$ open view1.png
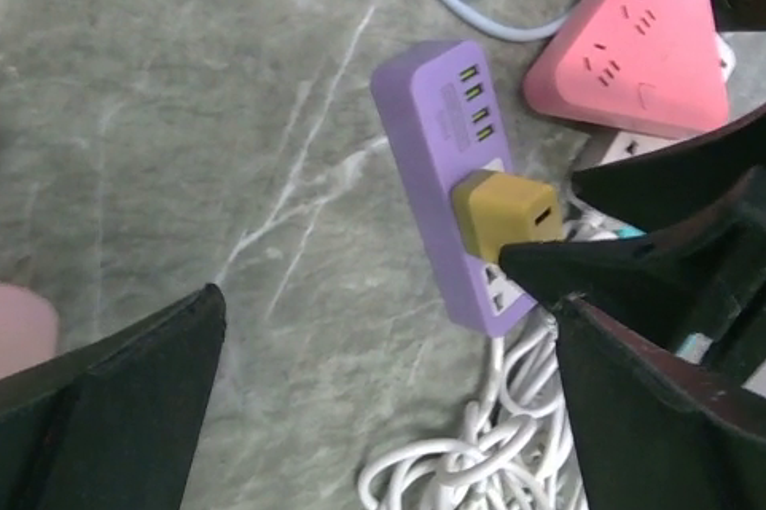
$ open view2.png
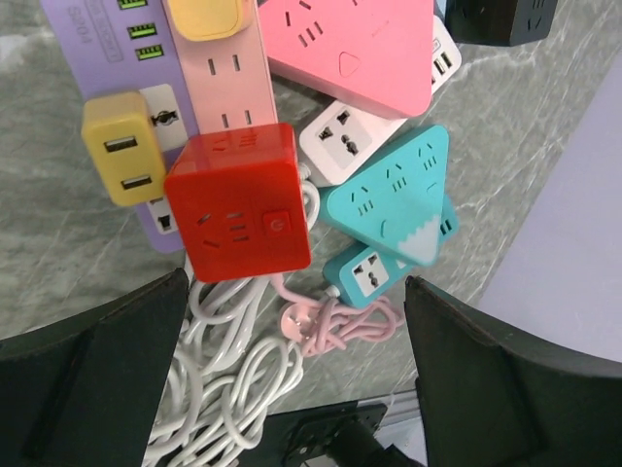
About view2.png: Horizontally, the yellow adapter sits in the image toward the left.
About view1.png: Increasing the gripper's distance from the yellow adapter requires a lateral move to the left.
